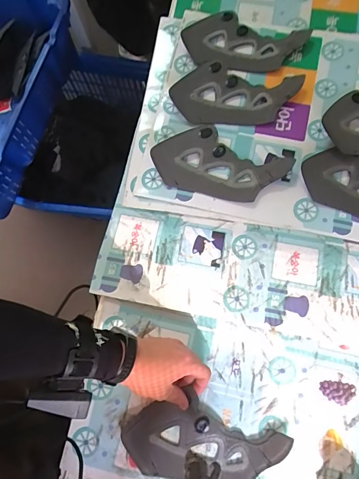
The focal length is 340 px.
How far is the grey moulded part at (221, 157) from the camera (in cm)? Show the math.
Opposite edges: (152, 148), (282, 177)
Physical span ≈ 22.6 cm
Span in the image = sqrt((282 - 152)^2 + (177 - 148)^2) = 133 px
Distance = focal length * physical span / span in the image = 340 * 22.6 / 133 = 57.8 cm
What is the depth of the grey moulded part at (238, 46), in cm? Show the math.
Opposite edges: (182, 30), (301, 46)
Physical span ≈ 22.8 cm
Span in the image = sqrt((301 - 182)^2 + (46 - 30)^2) = 120 px
Distance = focal length * physical span / span in the image = 340 * 22.8 / 120 = 64.6 cm
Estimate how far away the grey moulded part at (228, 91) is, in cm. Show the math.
Opposite edges: (169, 89), (298, 92)
Physical span ≈ 23.5 cm
Span in the image = sqrt((298 - 169)^2 + (92 - 89)^2) = 129 px
Distance = focal length * physical span / span in the image = 340 * 23.5 / 129 = 61.9 cm
